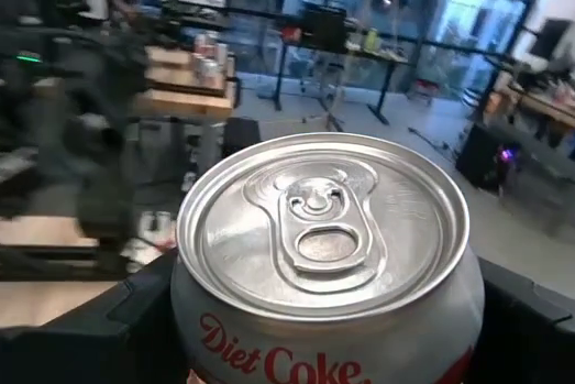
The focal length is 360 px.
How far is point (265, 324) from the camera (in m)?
0.060
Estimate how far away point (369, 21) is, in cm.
423.4
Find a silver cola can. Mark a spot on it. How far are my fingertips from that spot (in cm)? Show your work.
Where the fingertips would meet: at (325, 255), depth ≈ 10.9 cm
Silver cola can: at (329, 289), depth ≈ 6.3 cm
Forward = object depth − fingertip depth = 6.3 − 10.9 = -4.6 cm
Right of the fingertips ≈ -0.4 cm
Down from the fingertips ≈ -0.2 cm
Straight-line distance = √(forward² + right² + down²) = √((-4.6)² + (-0.4)² + (-0.2)²) = 4.6 cm
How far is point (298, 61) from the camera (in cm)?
437.0
